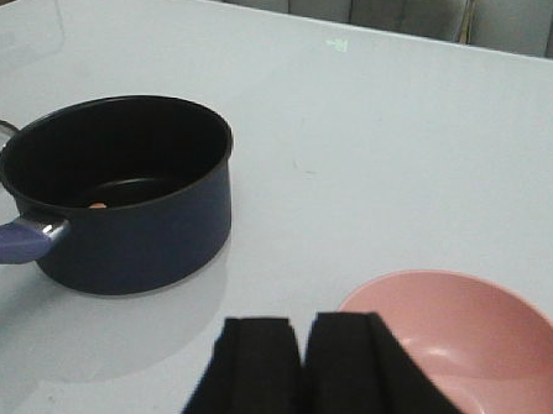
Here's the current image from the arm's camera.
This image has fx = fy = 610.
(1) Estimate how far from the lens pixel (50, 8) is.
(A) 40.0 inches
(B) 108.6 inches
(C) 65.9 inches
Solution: A
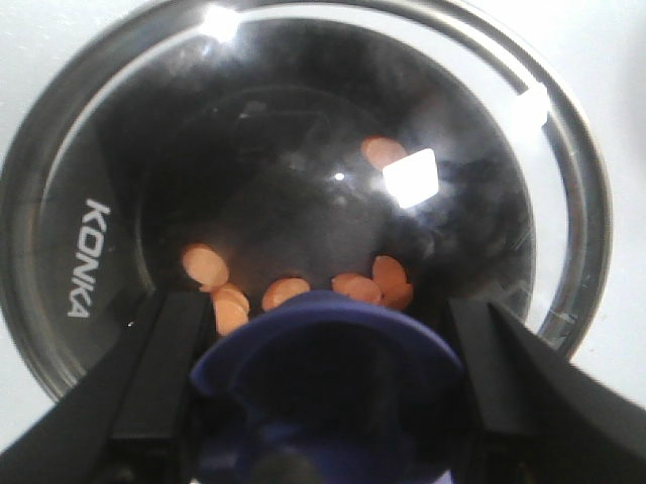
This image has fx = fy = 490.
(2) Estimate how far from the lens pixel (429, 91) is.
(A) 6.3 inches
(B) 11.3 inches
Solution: A
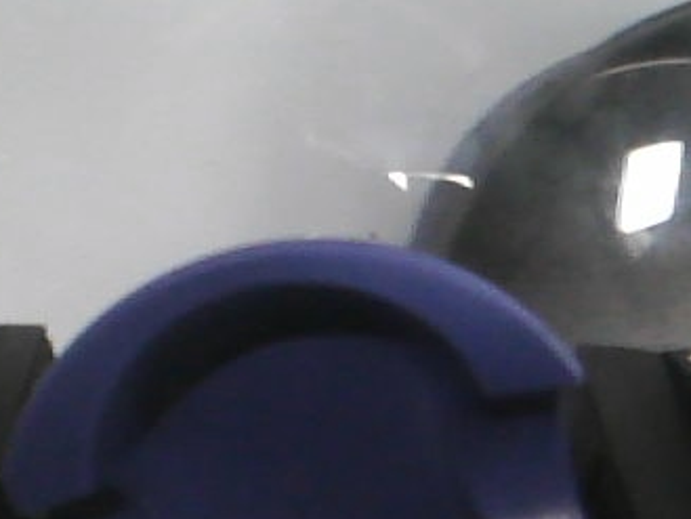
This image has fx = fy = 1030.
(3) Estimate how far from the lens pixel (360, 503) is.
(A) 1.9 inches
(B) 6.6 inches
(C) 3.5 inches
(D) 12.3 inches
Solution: C
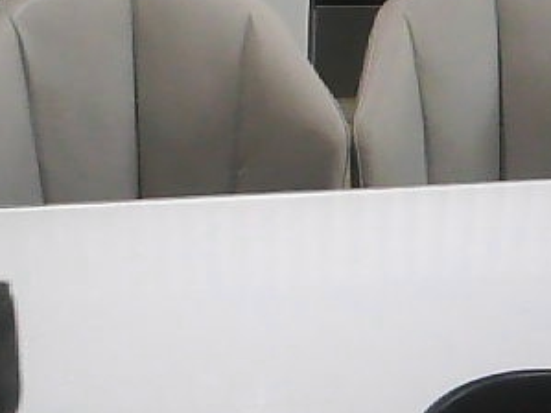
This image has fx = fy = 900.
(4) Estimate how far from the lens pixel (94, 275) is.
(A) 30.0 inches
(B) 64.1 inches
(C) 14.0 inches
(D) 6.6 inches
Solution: A
